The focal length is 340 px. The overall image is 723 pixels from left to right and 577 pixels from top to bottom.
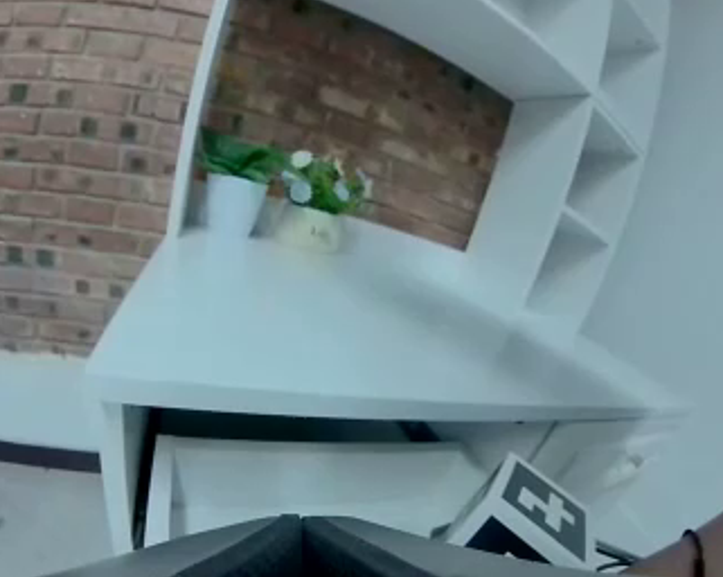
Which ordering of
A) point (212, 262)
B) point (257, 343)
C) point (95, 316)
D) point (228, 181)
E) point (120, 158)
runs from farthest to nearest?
1. point (95, 316)
2. point (120, 158)
3. point (228, 181)
4. point (212, 262)
5. point (257, 343)

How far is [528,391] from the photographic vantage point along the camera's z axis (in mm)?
291

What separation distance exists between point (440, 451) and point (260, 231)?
512 mm

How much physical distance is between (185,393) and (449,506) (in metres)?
0.380

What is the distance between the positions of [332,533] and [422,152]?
911 mm

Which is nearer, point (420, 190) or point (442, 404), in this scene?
point (442, 404)

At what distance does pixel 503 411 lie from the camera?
0.814 ft

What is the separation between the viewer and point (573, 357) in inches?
20.30

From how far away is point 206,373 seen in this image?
15.6 cm

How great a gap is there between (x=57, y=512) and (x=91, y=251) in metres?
0.752

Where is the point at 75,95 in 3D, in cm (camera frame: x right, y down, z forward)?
(-54.5, -42.3, 50.9)

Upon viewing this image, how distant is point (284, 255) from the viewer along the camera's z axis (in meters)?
0.519

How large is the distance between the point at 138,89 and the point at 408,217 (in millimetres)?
697

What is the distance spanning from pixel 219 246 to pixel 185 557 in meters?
0.440

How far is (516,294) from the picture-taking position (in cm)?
76.1

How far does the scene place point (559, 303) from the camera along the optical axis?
0.937 meters

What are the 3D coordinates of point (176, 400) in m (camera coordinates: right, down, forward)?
(-0.087, 0.052, 0.140)

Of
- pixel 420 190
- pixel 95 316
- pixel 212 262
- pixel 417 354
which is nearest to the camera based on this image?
pixel 417 354

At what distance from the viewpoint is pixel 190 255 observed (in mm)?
363

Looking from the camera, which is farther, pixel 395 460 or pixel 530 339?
pixel 530 339

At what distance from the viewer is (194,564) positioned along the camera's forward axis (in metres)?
0.057

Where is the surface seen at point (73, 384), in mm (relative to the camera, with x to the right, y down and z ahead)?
(-742, 228, 661)

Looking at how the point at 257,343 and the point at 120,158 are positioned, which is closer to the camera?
the point at 257,343
